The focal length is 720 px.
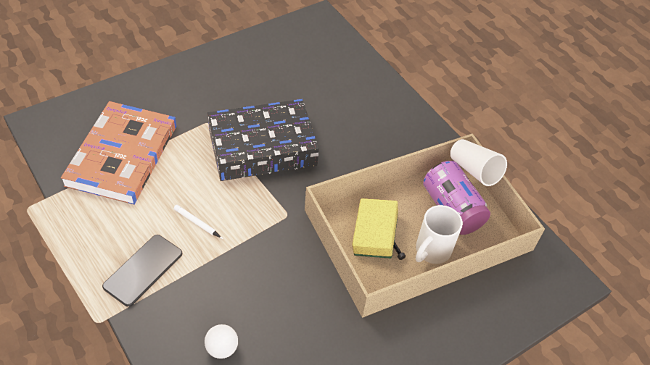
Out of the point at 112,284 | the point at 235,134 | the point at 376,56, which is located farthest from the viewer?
the point at 376,56

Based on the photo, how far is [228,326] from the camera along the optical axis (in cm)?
122.8

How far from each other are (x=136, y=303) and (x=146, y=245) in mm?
117

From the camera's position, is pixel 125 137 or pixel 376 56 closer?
pixel 125 137

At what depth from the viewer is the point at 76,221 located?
1.393m

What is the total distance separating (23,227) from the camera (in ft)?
7.932

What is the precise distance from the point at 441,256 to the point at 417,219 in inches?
4.35

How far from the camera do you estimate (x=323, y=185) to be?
1.397 meters

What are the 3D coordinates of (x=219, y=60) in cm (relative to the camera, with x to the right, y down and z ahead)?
(-24.9, -28.8, 169.6)

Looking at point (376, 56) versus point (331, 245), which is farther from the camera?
point (376, 56)

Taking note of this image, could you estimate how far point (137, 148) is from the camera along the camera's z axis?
1.479 meters

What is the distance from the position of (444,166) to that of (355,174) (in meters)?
0.179

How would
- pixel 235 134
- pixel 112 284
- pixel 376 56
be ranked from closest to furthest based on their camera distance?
pixel 112 284 < pixel 235 134 < pixel 376 56

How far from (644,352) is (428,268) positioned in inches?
50.17

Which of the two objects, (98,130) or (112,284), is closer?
(112,284)

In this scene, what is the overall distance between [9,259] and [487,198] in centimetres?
161.7

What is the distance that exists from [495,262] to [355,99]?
0.503 metres

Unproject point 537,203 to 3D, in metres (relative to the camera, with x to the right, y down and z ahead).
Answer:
(0.773, 0.078, 2.621)

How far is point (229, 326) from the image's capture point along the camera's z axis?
50.39 inches

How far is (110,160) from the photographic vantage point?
1.455 m

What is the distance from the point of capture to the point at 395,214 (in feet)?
4.563

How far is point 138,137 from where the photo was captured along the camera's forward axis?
1.496 metres

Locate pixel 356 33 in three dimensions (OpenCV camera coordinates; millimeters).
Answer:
(78, -370, 1787)
